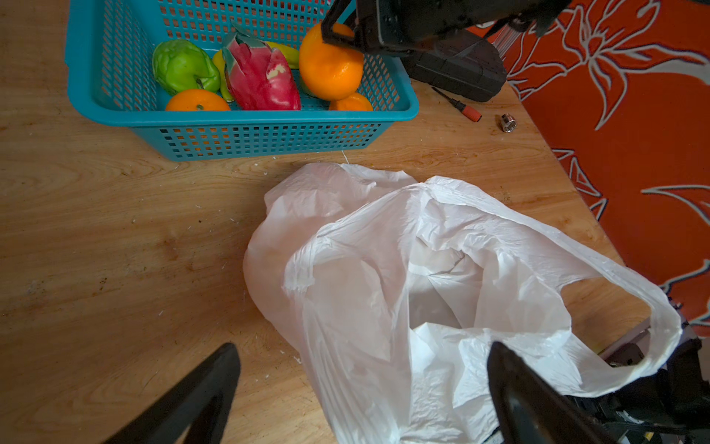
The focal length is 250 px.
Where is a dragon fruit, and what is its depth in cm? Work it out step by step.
Location: (262, 87)
Opposite edges: (225, 71), (287, 62)
Apparent size = √((287 - 225)² + (71 - 62)²) = 63 px
Actual size ≈ 7.9 cm
Depth = focal length × actual size / apparent size = 250 × 7.9 / 63 = 31.3 cm
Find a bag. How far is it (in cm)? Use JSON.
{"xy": [427, 290], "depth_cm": 34.5}
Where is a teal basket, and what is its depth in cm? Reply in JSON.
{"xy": [117, 30], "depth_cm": 26.9}
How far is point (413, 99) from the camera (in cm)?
34.3
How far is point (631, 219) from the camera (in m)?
0.57
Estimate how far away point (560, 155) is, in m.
0.68
